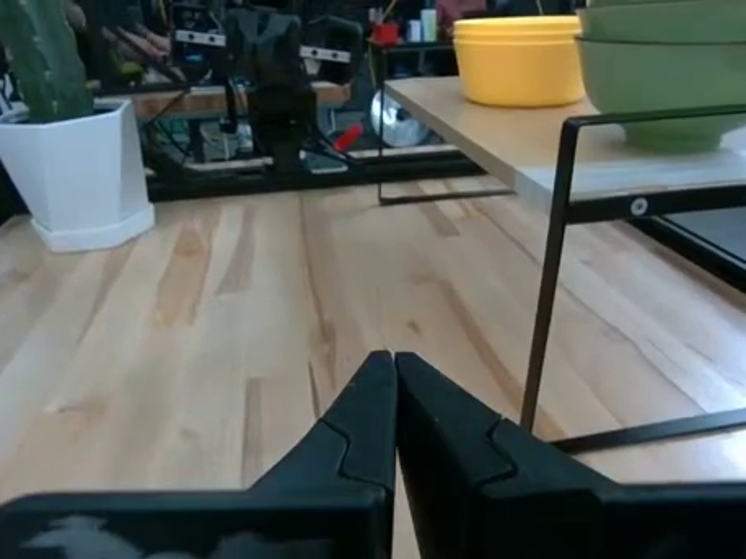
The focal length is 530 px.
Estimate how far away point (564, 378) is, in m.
0.353
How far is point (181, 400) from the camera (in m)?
0.347
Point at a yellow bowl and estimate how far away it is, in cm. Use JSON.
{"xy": [515, 74], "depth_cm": 39.7}
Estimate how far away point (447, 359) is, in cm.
37.6
